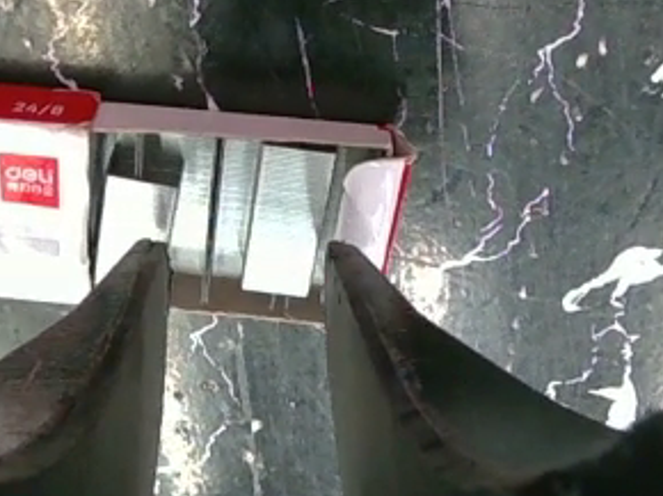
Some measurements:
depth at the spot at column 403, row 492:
7.0 cm
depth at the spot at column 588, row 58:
14.4 cm
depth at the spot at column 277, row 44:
14.1 cm
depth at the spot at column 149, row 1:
13.6 cm
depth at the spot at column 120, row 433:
8.7 cm
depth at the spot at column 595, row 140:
15.4 cm
